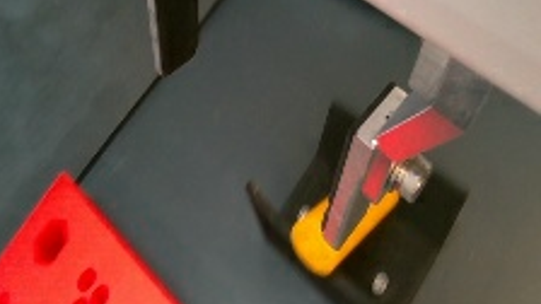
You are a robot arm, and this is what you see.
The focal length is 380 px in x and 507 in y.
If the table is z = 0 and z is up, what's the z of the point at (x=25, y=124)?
6.0 centimeters

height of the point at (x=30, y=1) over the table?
10.9 centimeters

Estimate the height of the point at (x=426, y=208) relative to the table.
2.1 centimeters

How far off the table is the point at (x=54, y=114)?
4.9 centimeters

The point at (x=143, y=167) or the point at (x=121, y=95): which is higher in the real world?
The point at (x=121, y=95)

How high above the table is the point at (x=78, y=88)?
4.8 centimeters

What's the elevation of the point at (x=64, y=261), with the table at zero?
5.0 centimeters

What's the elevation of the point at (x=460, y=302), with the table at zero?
0.0 centimeters

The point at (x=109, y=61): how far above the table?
4.3 centimeters

